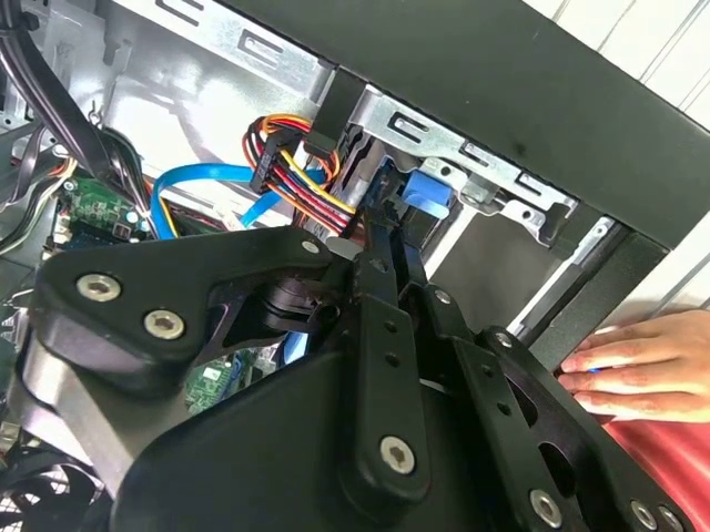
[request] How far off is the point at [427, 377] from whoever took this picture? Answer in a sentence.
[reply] That's 107 millimeters.
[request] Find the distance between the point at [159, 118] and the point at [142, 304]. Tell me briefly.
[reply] Around 258 millimeters.
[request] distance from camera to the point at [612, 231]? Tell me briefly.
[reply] Depth: 154 millimeters.
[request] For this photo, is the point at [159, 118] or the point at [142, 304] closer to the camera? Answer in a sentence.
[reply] The nearer one is the point at [142, 304].
